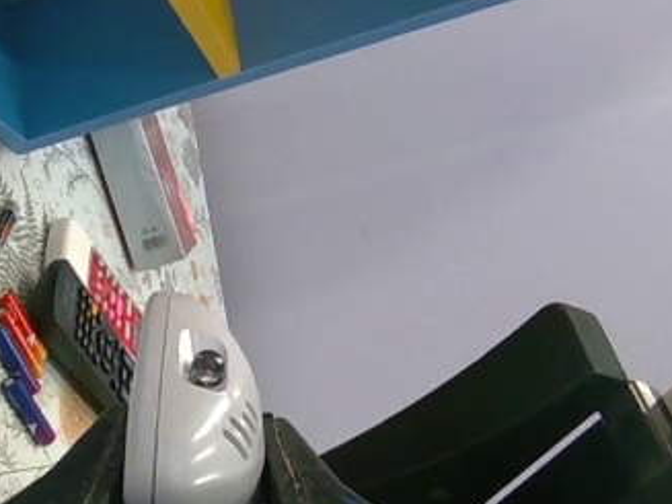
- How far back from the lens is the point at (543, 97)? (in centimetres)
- About 88.9 centimetres.
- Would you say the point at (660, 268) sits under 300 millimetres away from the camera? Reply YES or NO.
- NO
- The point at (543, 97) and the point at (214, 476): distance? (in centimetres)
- Around 83.8 centimetres.
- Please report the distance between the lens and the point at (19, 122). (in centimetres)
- 44.6 centimetres.
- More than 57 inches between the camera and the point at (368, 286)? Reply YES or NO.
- NO
